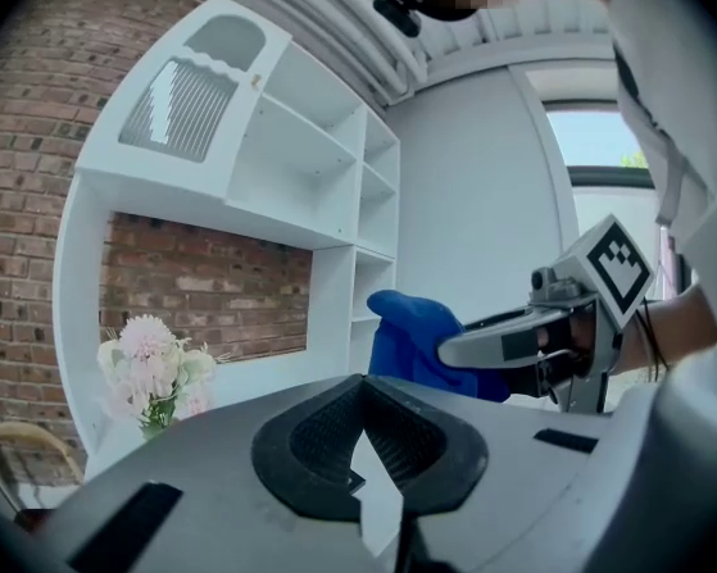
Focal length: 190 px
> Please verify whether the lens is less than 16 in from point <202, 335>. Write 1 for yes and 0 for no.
0
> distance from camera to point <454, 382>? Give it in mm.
135 mm
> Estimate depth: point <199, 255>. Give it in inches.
20.6 in
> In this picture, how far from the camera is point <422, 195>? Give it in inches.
45.1 in
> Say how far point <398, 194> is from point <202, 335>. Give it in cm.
100.2 cm
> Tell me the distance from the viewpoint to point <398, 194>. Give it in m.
0.873 m
